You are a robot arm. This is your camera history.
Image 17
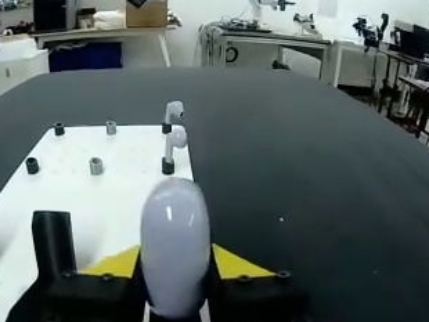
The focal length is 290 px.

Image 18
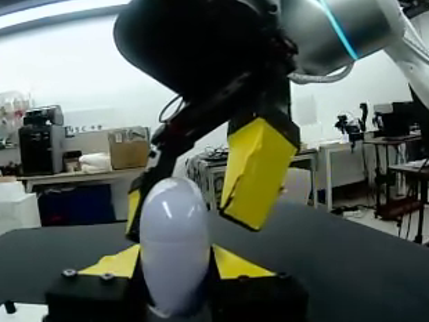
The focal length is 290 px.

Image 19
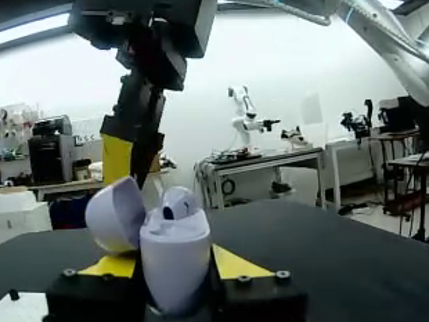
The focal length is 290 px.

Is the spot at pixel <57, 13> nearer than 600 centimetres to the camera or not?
yep

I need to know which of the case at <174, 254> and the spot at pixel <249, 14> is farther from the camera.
the spot at pixel <249, 14>

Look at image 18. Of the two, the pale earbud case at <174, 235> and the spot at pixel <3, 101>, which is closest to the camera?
the pale earbud case at <174, 235>

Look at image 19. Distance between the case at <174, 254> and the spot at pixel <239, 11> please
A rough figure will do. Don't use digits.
three hundred sixty-eight centimetres

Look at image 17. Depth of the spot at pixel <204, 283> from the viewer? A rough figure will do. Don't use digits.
ten centimetres

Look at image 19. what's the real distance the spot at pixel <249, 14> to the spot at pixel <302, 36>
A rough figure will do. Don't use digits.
seventy-two centimetres

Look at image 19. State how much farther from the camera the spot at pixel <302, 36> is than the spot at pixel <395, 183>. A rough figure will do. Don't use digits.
ninety-five centimetres

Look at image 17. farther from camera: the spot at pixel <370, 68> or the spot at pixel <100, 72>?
the spot at pixel <370, 68>

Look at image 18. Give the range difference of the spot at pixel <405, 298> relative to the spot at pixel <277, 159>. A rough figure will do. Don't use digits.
ten centimetres

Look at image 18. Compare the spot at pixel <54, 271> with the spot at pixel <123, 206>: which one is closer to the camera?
the spot at pixel <54, 271>

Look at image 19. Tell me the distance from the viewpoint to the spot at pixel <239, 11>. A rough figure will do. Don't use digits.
three hundred twenty-five centimetres

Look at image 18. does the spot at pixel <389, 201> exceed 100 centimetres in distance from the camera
yep

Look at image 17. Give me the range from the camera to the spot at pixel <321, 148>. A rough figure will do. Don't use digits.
thirty-two centimetres

